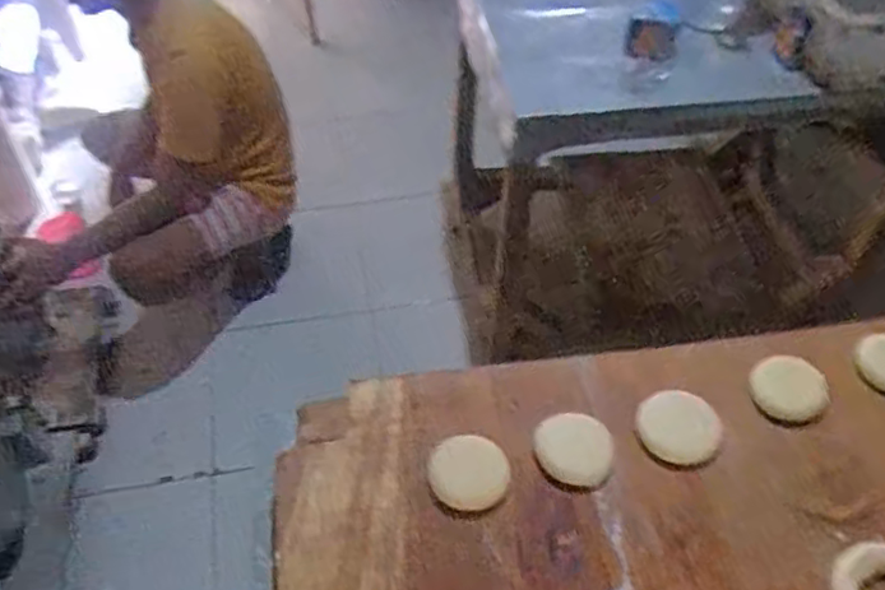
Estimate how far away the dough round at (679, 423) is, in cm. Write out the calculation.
Endpoints: (635, 428), (723, 428)
Real size ≈ 7.2 cm
Size in the image = 723 - 635 = 88 px
Focal length ≈ 760 px
Distance = focal length * real size / size in the image = 760 * 7.2 / 88 = 62.2 cm
